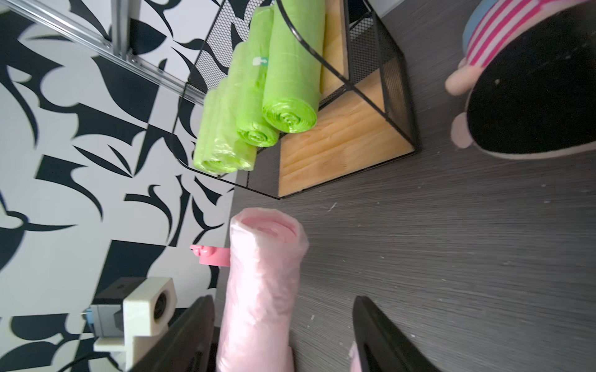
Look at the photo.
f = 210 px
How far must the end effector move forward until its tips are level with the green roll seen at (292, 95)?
11.9 cm forward.
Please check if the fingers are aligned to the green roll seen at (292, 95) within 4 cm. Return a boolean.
False
